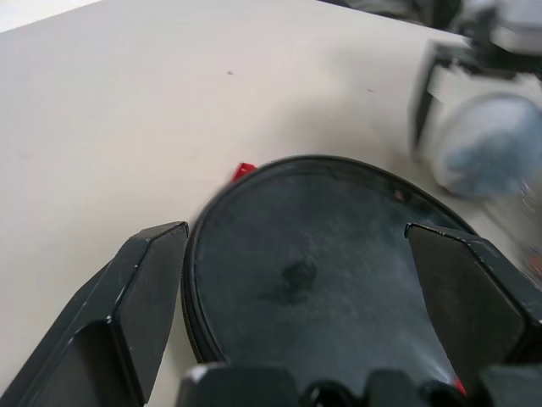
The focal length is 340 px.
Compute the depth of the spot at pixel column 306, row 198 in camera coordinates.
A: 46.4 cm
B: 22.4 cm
B
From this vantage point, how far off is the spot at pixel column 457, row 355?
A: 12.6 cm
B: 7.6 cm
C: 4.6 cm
B
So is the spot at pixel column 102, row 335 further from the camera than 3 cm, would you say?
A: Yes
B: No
A
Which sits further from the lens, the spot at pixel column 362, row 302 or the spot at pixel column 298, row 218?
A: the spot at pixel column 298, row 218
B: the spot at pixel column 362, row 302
A
